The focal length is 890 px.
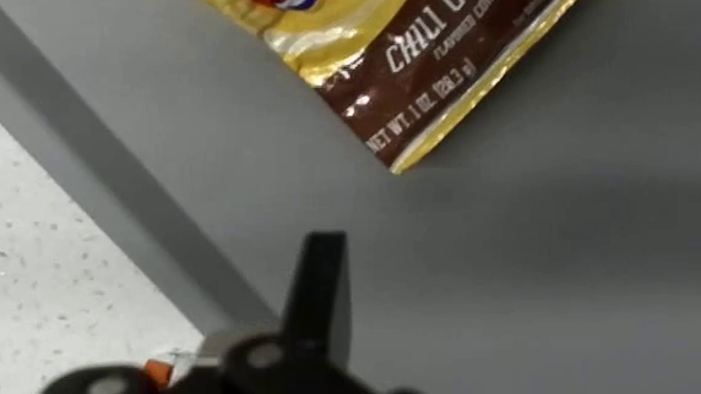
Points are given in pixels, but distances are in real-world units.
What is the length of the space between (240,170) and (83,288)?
0.255 feet

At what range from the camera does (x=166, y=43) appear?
11.71 inches

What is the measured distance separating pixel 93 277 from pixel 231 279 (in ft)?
0.17

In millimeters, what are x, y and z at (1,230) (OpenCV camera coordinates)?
(-124, 12, 331)

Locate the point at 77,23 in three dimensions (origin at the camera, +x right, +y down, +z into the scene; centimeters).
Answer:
(-8.7, -5.6, 29.5)

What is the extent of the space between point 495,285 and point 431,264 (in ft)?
0.09

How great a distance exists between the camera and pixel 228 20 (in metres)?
0.29

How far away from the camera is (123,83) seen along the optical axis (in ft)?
1.00

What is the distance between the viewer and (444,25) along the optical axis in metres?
0.27

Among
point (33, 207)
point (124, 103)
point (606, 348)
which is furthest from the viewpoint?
point (606, 348)

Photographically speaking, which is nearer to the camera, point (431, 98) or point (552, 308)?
point (431, 98)

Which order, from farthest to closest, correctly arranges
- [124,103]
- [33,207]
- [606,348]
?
[606,348] → [33,207] → [124,103]

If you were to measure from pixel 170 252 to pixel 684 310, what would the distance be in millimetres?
197

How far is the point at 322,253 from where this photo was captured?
147 mm

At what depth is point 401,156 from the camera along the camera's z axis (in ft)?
0.96

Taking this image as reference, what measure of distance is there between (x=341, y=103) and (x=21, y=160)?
0.12 metres

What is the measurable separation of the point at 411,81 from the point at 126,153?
0.10 meters

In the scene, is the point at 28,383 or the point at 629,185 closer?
the point at 629,185

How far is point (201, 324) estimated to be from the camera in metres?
0.33

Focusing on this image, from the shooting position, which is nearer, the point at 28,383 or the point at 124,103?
the point at 124,103

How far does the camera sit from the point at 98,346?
0.35 meters

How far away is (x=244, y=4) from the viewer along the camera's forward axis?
0.27 meters

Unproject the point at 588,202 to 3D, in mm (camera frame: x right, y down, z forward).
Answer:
(88, 2, 323)
